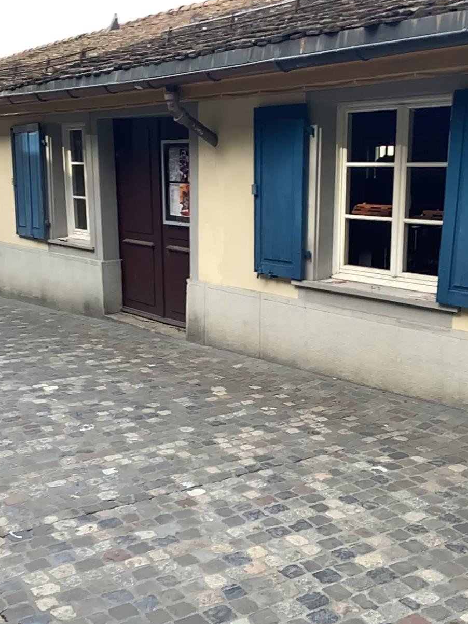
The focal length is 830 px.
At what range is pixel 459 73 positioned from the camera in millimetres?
4843

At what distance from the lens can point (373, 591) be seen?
301cm

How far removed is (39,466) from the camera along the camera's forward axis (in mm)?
4327

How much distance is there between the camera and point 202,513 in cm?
371

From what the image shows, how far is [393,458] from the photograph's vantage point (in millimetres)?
4375

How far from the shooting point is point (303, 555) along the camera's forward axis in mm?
3287

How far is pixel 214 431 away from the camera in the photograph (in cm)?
494

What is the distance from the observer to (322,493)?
12.9ft

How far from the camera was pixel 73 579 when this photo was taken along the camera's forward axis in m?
3.10
